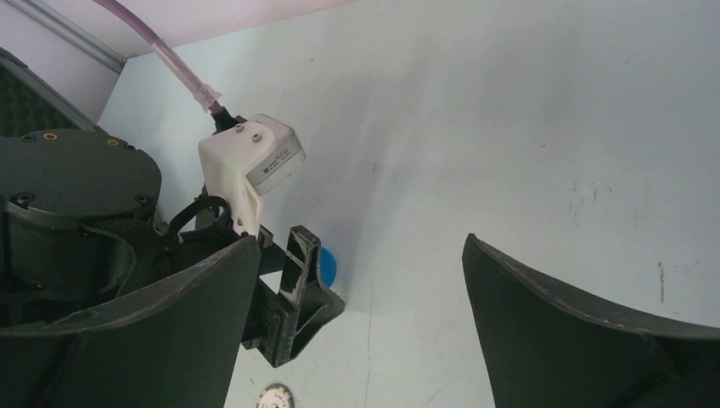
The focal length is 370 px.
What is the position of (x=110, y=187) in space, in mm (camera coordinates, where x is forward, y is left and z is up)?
(147, 102, 7)

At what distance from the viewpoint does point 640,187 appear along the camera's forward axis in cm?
25.5

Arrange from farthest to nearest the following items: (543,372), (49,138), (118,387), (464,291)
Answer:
(464,291) → (49,138) → (543,372) → (118,387)

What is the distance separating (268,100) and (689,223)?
44.2 centimetres

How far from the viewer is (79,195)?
0.455 feet

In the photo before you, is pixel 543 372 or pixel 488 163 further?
pixel 488 163

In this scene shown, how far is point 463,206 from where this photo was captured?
0.309 meters

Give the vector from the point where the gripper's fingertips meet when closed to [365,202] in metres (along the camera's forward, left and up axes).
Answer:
(0.206, -0.004, 0.018)

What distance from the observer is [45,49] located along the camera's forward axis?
68.5 centimetres

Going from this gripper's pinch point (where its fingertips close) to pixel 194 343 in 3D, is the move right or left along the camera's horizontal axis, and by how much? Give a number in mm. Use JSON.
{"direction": "left", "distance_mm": 41}

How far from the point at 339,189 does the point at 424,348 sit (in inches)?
6.80

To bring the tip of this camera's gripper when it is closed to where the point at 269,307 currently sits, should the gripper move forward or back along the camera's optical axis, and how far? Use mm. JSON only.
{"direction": "forward", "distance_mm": 97}

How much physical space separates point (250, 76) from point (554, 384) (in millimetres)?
533

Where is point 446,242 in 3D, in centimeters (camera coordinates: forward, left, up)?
(30.5, -6.9, -3.2)

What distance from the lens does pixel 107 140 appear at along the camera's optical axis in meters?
0.165

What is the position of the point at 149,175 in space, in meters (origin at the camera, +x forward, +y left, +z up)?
(0.160, 0.094, 0.013)

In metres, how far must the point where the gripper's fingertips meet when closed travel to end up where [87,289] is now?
0.122

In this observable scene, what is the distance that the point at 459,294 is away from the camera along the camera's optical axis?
28.5 centimetres

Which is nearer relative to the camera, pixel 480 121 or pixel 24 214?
pixel 24 214

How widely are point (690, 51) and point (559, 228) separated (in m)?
0.165

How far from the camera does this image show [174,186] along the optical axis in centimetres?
50.8

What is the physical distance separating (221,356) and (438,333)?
20.8 cm

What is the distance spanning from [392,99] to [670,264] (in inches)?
10.67

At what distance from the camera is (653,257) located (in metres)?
0.238

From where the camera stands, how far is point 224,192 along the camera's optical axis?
0.753ft

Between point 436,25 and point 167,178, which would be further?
point 167,178

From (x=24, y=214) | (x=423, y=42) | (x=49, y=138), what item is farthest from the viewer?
(x=423, y=42)
